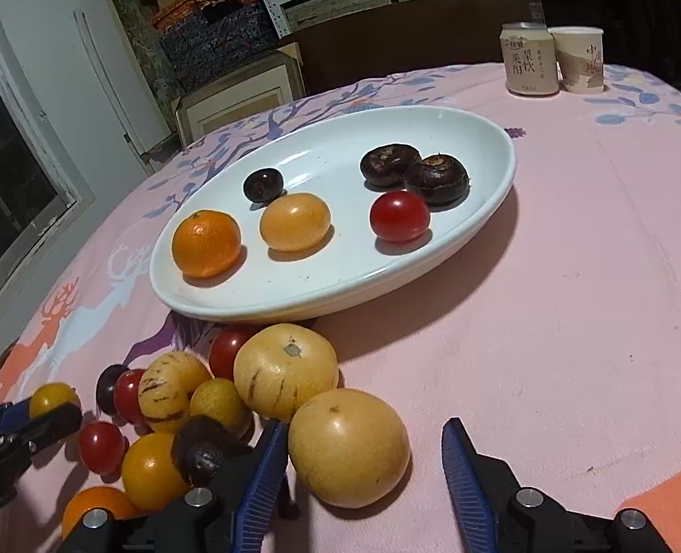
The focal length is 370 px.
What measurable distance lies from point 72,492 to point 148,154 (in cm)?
160.5

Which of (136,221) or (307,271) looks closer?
(307,271)

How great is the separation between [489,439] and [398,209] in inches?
4.62

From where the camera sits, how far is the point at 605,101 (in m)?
0.305

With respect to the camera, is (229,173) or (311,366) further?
(229,173)

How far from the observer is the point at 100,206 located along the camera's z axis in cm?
124.2

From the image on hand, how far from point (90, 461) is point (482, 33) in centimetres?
137.7

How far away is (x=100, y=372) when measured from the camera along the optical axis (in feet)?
0.752

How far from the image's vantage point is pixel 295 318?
0.525 feet

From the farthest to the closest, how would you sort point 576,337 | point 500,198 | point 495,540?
point 500,198, point 576,337, point 495,540

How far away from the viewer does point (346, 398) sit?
113 mm

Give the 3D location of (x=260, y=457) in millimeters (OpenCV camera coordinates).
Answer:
(-22, 48, 90)

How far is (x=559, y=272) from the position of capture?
6.17 inches

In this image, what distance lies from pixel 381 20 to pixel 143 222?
1.111 metres

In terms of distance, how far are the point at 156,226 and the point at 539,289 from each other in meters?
0.398

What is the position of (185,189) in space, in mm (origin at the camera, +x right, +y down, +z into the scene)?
(-208, -123, 457)

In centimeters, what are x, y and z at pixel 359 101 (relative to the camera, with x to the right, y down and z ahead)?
(2.3, -25.4, 48.7)

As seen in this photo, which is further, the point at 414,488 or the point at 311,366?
the point at 311,366

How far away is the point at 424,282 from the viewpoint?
18.3cm

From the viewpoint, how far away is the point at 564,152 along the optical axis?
0.241 meters

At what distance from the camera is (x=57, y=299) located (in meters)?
0.357

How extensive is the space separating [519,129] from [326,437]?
0.316 m

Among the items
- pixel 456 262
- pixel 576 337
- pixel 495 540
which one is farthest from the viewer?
pixel 456 262
